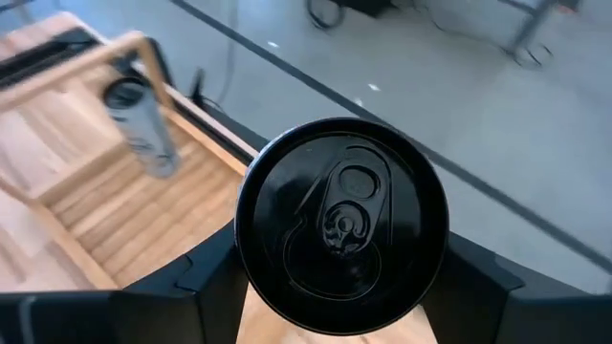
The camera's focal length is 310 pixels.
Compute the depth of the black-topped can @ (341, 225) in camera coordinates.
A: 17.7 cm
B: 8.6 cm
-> B
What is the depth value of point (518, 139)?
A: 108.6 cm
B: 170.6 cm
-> B
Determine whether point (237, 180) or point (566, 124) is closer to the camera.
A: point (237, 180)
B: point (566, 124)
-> A
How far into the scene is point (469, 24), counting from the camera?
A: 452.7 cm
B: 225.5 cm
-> B
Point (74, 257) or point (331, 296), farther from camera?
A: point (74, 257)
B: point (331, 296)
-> A
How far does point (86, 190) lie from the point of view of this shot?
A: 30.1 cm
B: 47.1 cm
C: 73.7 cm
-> B
